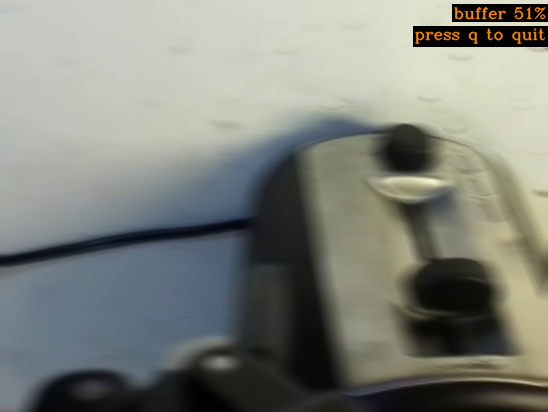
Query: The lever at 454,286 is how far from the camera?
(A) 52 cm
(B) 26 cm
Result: B
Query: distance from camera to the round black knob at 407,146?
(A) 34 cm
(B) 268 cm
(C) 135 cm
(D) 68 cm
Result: A
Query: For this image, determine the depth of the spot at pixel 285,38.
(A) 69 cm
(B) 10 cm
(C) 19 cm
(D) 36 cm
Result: D
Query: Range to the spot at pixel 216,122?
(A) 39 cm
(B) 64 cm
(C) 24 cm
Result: A
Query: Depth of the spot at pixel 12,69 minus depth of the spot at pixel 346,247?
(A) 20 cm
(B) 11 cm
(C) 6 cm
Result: C
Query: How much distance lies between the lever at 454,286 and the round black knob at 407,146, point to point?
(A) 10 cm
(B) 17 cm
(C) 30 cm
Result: A
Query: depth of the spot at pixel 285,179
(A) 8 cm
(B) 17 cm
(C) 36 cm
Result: C
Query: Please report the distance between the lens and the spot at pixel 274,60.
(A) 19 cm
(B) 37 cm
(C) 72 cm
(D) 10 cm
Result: B
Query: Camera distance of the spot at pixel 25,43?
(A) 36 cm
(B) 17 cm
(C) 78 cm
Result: A
